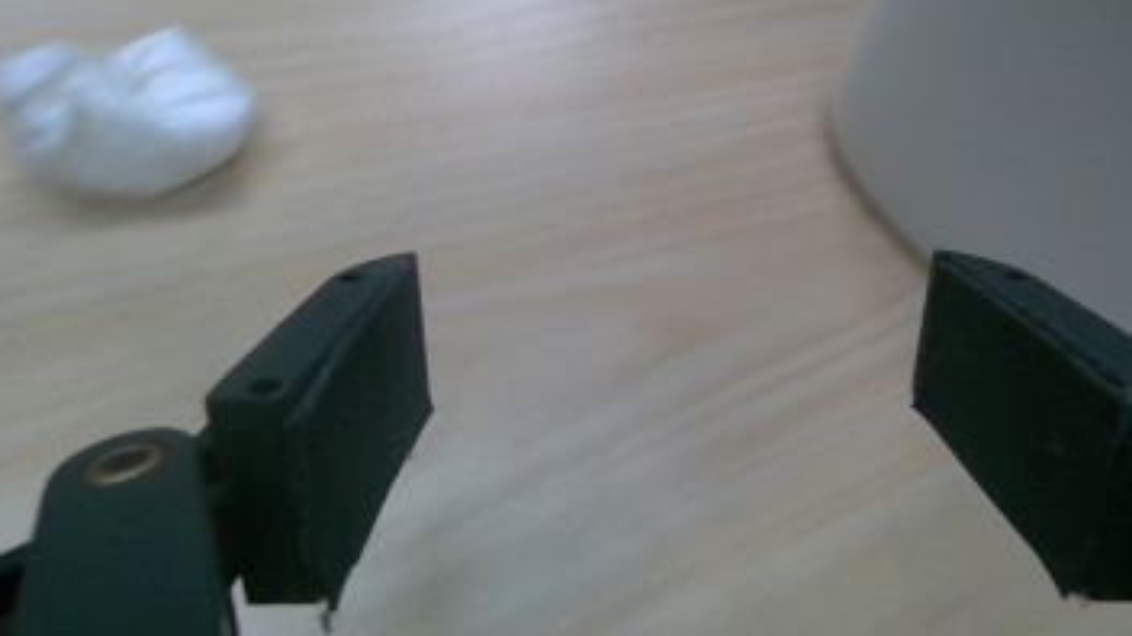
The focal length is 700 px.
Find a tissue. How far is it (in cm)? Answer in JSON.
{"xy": [123, 110], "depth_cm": 14.8}
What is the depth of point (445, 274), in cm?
17.1
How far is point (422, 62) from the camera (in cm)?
21.2
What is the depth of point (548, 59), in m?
0.222
